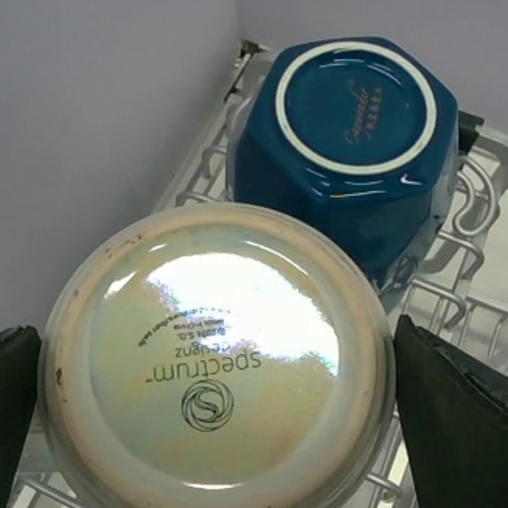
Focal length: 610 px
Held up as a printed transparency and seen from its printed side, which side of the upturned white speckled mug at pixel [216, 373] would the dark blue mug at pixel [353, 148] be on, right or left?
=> Right
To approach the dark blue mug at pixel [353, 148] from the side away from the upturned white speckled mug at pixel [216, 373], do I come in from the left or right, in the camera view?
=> Right
